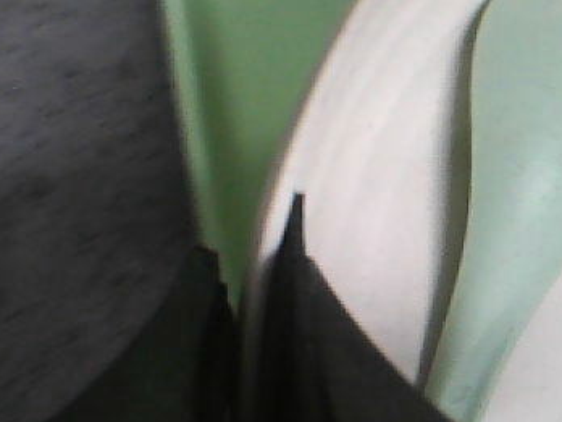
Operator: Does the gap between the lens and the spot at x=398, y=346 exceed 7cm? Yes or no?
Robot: yes
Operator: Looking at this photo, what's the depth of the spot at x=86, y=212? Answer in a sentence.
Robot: I'd say 19.8cm.
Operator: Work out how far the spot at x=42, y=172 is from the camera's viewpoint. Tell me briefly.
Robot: Estimated at 19.4cm.
